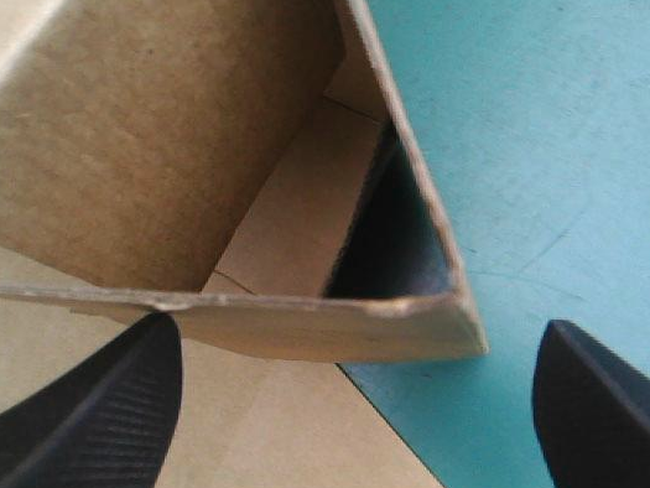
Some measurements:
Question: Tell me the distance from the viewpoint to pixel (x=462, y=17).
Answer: ~286mm

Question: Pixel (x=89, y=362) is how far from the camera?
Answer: ~101mm

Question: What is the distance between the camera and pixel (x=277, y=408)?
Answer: ~269mm

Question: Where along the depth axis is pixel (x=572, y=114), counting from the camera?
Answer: ~265mm

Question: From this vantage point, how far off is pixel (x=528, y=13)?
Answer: ~279mm

